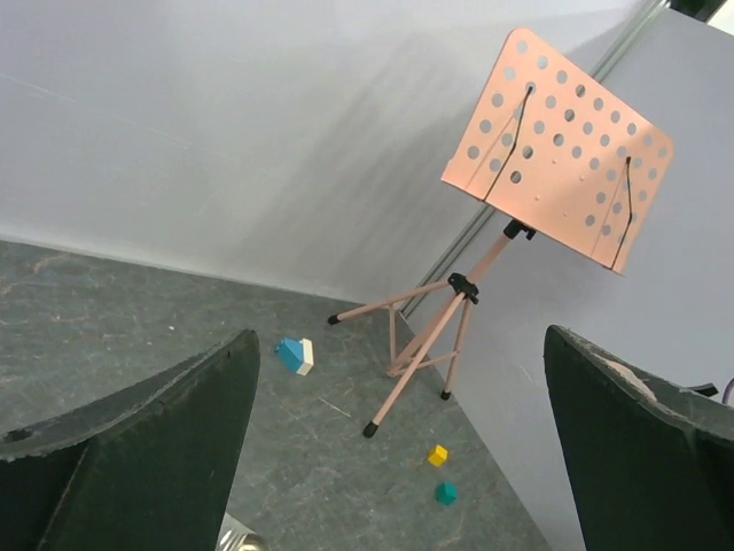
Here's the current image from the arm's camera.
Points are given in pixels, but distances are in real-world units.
* **point (510, 357) distance from point (633, 83):** 65 cm
* **point (510, 357) depth value:** 111 cm
* **measured depth of point (625, 76):** 103 cm
* **point (506, 339) vs point (639, 362) farther:** point (506, 339)
* **point (639, 362) / point (218, 488) distance:** 97 cm
* **depth of point (633, 83):** 101 cm
* **dist point (506, 339) to point (625, 76):** 63 cm
